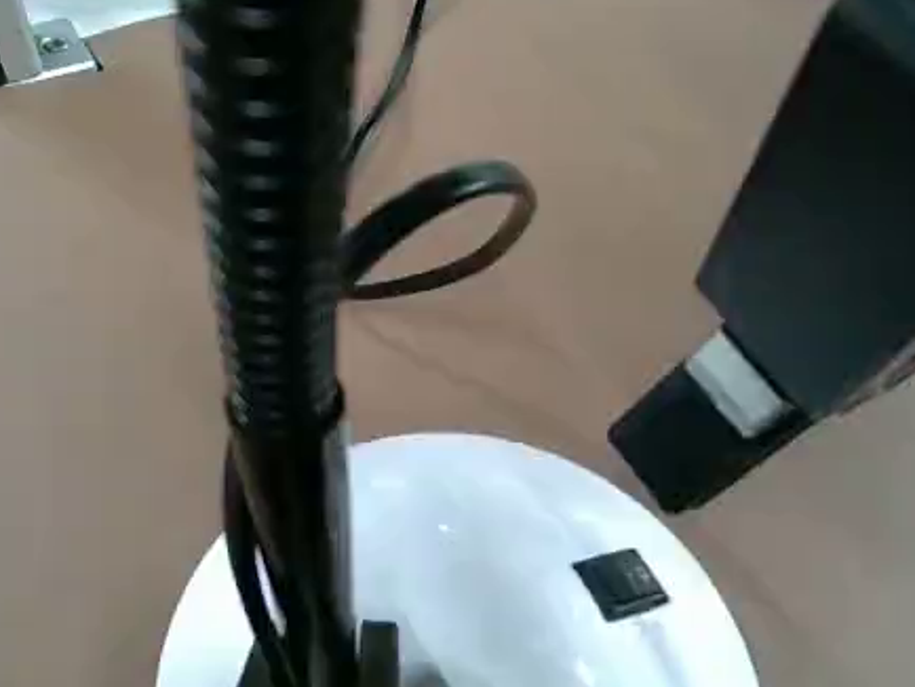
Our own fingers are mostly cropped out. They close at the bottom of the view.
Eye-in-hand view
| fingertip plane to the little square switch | 5 cm. |
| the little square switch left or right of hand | Right. |
